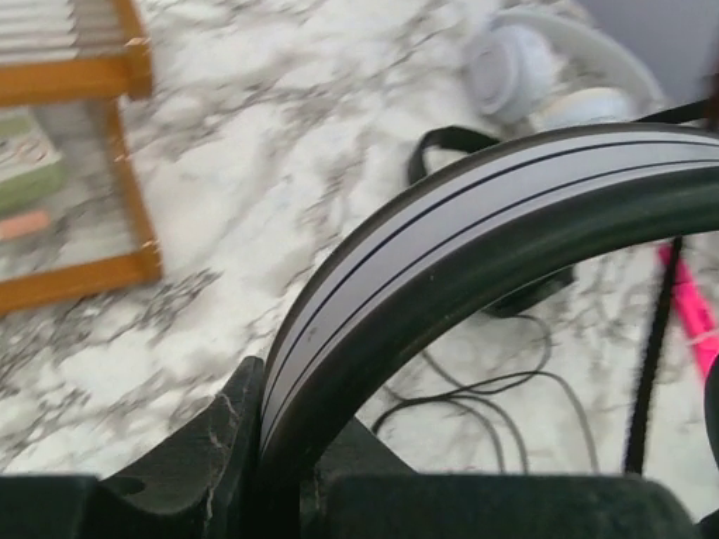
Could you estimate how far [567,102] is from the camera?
551 millimetres

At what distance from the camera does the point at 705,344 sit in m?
0.558

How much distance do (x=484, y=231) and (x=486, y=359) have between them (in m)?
0.414

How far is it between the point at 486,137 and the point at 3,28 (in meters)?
0.393

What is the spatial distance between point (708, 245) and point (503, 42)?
0.292 metres

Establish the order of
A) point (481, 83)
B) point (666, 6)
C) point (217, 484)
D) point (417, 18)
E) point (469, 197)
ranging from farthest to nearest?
1. point (666, 6)
2. point (417, 18)
3. point (481, 83)
4. point (469, 197)
5. point (217, 484)

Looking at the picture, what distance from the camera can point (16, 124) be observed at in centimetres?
37.1

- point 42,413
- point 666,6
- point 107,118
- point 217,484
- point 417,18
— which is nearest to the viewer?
point 217,484

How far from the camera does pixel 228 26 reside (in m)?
0.542

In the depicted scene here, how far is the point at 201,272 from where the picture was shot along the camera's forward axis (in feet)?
1.416

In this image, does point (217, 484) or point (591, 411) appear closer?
point (217, 484)

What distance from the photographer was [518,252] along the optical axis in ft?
0.246

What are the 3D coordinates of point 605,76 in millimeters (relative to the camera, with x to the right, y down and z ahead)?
(256, -201, 663)

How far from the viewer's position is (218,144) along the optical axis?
483 mm

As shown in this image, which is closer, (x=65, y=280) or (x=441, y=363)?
(x=65, y=280)

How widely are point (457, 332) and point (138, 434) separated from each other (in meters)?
0.250

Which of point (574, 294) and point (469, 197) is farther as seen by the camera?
point (574, 294)

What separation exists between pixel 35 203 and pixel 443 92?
1.248ft

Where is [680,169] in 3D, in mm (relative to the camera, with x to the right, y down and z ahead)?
(39, -12, 78)

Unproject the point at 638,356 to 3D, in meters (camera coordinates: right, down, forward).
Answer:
(0.238, 0.075, 0.536)

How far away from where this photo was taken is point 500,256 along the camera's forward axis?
0.247 feet

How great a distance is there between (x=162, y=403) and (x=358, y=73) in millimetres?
348

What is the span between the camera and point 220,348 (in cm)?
41.2
